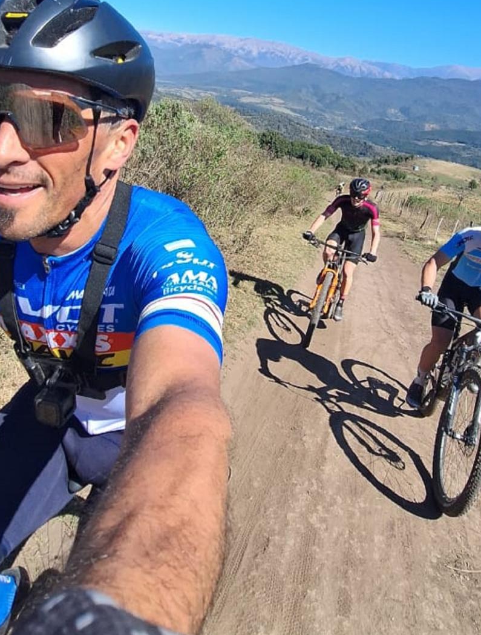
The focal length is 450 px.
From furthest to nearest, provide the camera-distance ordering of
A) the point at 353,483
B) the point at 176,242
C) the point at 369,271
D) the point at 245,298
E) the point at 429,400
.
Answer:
the point at 369,271 > the point at 245,298 > the point at 429,400 > the point at 353,483 > the point at 176,242

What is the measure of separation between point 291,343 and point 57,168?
4841 millimetres

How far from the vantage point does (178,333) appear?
1.36 meters

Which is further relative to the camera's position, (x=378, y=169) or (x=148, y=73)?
(x=378, y=169)

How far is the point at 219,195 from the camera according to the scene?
8740mm

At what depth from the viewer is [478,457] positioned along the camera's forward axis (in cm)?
330

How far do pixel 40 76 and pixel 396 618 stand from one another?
325 centimetres

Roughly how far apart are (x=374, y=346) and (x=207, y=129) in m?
5.52

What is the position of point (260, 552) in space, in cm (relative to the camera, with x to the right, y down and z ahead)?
(13, 153, 296)

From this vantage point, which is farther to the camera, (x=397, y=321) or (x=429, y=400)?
(x=397, y=321)

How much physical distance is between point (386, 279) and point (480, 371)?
681 centimetres

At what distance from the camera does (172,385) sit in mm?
1230

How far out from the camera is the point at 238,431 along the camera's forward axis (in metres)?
4.11

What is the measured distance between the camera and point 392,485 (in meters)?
3.76

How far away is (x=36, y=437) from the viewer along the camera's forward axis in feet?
6.46

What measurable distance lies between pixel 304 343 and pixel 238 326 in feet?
2.99

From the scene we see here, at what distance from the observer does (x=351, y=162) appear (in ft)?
178

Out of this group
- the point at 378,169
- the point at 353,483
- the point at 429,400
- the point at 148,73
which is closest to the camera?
the point at 148,73

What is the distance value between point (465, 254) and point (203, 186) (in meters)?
5.13

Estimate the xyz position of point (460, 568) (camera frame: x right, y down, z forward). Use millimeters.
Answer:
(1492, 1699, 3085)

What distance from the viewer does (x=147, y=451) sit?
39.2 inches

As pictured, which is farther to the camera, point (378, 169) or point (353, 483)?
point (378, 169)

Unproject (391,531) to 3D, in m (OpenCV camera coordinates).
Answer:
(1.10, 1.55, 3.29)
